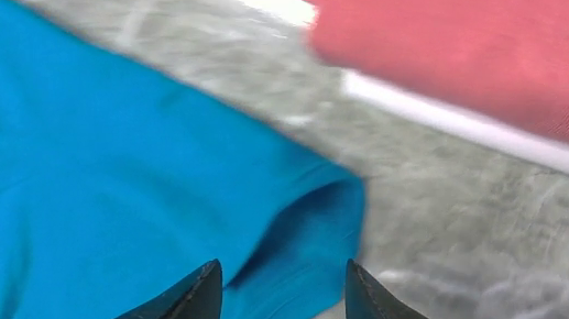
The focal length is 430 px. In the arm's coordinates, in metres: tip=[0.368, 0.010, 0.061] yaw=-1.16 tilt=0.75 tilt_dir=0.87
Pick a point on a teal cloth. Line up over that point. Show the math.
Teal cloth: at (96, 177)
Where the gripper would land: (322, 242)
Gap right in the picture ≈ -0.131 m
Gap up in the picture ≈ 0.021 m
Picture right, in the arm's axes = (cos(yaw), sin(yaw)) = (cos(-1.16), sin(-1.16)) = (0.399, -0.917)
Picture up, in the arm's axes = (-sin(yaw), cos(yaw)) = (0.917, 0.399)
Move = gap right · picture right + gap up · picture up = -0.131 · (0.399, -0.917) + 0.021 · (0.917, 0.399) = (-0.033, 0.129) m
Goal = tip + move = (0.368, 0.010) + (-0.033, 0.129) = (0.335, 0.139) m
Distance to move = √((-0.033)² + 0.129²) = 0.133 m
Lined up already (within 0.02 m)? 0.133 ≥ 0.02, so no
